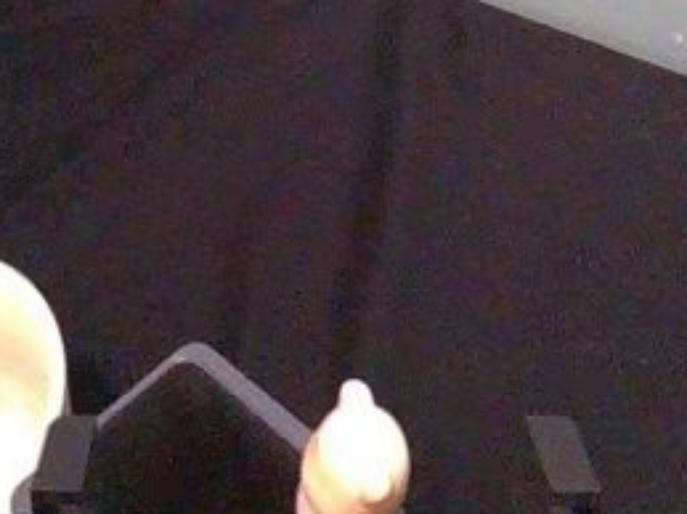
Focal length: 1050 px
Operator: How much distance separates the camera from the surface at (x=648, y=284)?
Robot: 14.8in
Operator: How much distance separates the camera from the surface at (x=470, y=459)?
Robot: 13.4in
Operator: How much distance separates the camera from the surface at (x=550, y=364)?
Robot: 14.1in
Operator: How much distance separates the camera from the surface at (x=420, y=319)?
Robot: 14.9in
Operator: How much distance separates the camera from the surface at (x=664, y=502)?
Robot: 12.8in
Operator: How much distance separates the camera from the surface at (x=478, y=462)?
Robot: 13.4in
